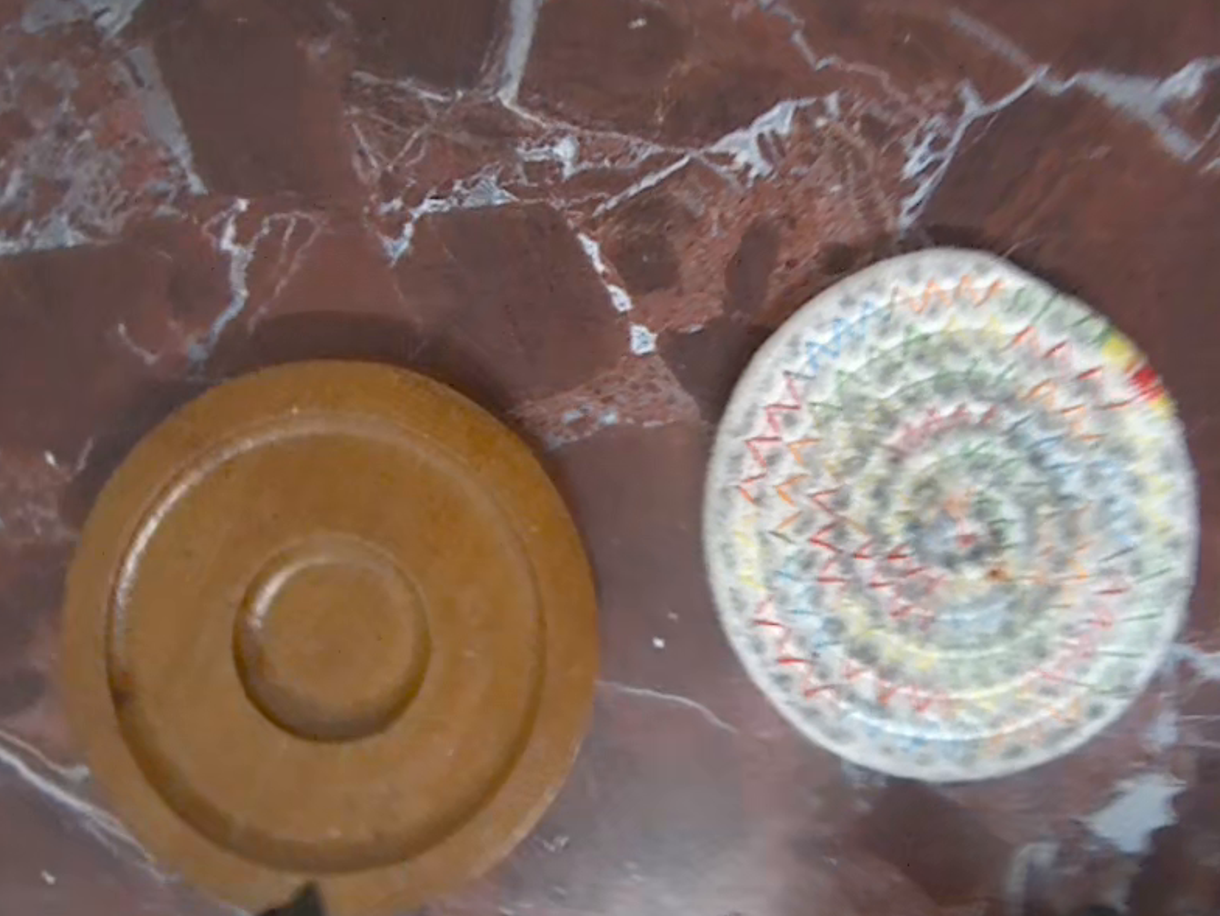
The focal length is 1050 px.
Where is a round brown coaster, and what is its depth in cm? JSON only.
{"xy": [334, 596], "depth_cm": 21.9}
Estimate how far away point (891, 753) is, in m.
0.225
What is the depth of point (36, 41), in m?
0.217
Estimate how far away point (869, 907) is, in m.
0.234
